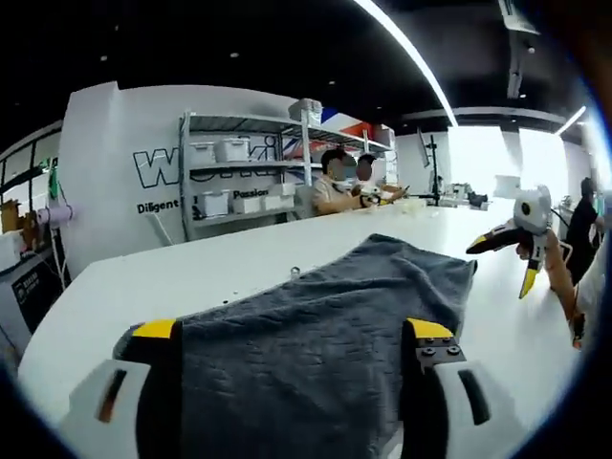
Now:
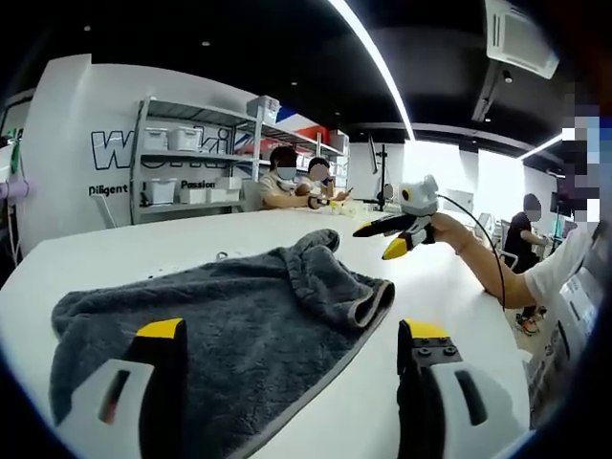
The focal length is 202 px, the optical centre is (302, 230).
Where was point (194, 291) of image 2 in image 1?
[284, 317]
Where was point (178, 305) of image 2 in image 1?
[266, 334]
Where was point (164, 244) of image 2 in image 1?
[232, 260]
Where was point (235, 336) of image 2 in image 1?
[339, 362]
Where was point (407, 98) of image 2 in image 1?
[444, 82]
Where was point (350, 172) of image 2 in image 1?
[399, 167]
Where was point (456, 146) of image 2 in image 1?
[498, 128]
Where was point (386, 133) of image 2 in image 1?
[429, 122]
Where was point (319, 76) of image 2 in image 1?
[354, 73]
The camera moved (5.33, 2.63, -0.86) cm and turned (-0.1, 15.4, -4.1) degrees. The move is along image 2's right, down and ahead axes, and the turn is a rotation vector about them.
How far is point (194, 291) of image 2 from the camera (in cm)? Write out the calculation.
In image 1: (284, 317)
Lens distortion: too large to triangulate
Depth ≈ 25.5 cm
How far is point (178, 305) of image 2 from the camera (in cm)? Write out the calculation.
In image 1: (266, 334)
Lens distortion: too large to triangulate
Depth ≈ 22.5 cm
